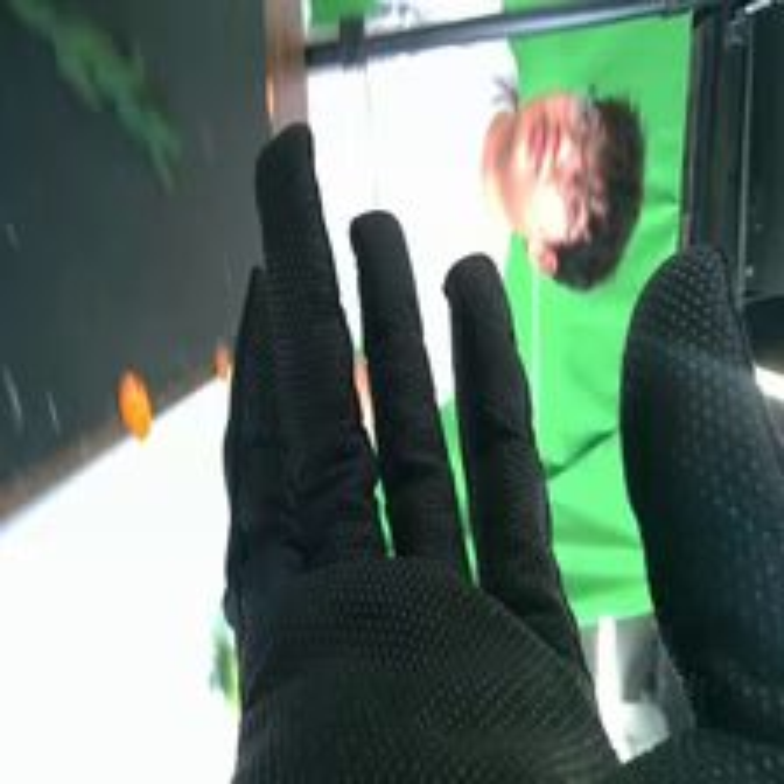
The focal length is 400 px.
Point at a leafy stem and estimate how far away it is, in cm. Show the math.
Location: (110, 78)
Endpoints: (82, 100), (135, 49)
Size in the image = √((135 − 82)² + (100 − 49)²) = 74 px
Physical size ≈ 3.5 cm
Distance = focal length × physical size ÷ size in the image = 400 × 3.5 ÷ 74 = 18.9 cm
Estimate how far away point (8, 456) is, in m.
0.133
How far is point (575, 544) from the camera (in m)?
1.599
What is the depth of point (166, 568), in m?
0.209
